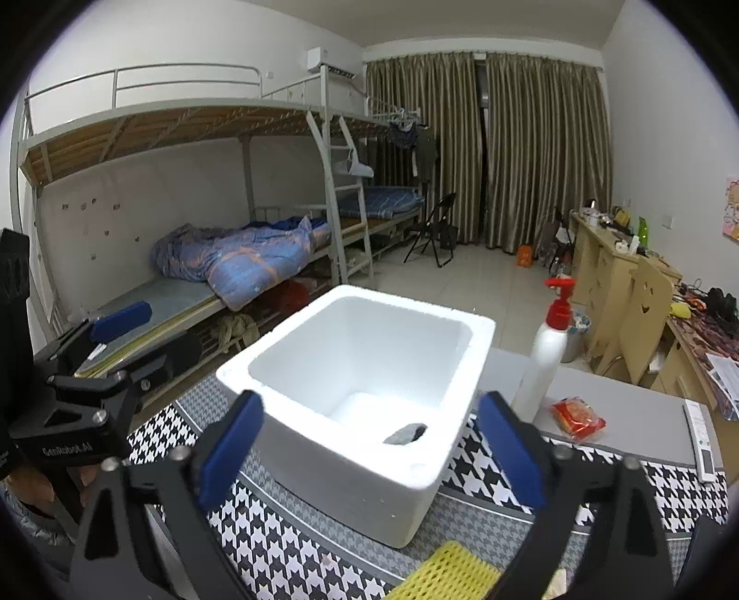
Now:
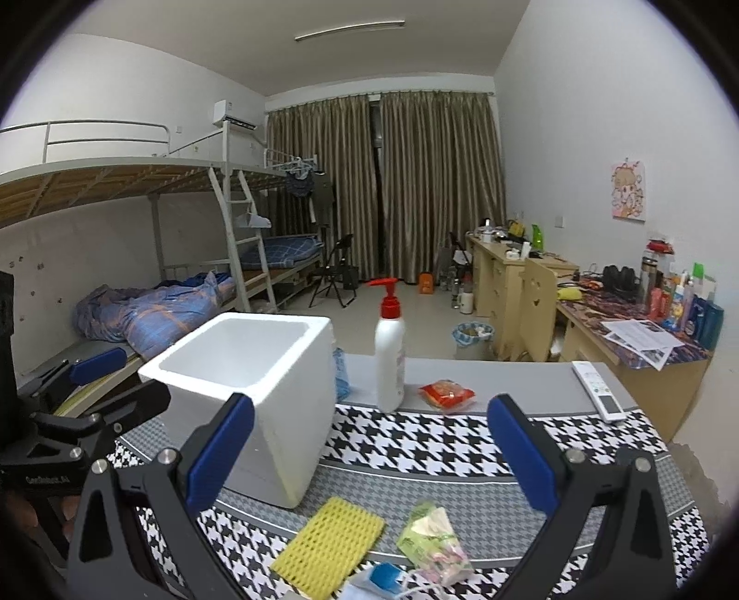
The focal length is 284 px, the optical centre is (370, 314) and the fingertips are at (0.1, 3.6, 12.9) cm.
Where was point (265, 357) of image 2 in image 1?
[403, 357]
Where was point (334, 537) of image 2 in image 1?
[445, 590]
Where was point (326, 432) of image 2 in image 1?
[453, 455]
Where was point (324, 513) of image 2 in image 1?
[439, 560]
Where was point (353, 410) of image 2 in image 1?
[479, 421]
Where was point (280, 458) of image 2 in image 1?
[418, 510]
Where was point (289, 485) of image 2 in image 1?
[411, 529]
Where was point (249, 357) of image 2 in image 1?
[373, 347]
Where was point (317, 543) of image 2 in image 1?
[425, 596]
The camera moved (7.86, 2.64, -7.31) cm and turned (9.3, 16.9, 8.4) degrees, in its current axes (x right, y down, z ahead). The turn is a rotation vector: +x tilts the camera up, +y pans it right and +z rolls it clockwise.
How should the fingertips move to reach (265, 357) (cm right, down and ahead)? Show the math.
Match in image 1: (403, 357)
Lens distortion: too large to triangulate
Depth ≈ 31.5 cm
Right of the camera ≈ -12.4 cm
Down from the camera ≈ 5.1 cm
Offset = (right, down, depth) − fingertips = (-12.4, 5.1, 31.5) − (0.1, 3.6, 12.9) = (-12.5, 1.5, 18.6) cm
Between the fingers? no
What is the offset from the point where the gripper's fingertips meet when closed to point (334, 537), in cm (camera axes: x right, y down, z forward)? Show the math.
Match in image 1: (445, 590)
Lens distortion: too large to triangulate
Depth ≈ 17.8 cm
Right of the camera ≈ -2.9 cm
Down from the camera ≈ 18.4 cm
Offset = (right, down, depth) − fingertips = (-2.9, 18.4, 17.8) − (0.1, 3.6, 12.9) = (-3.0, 14.8, 4.9) cm
Between the fingers? no
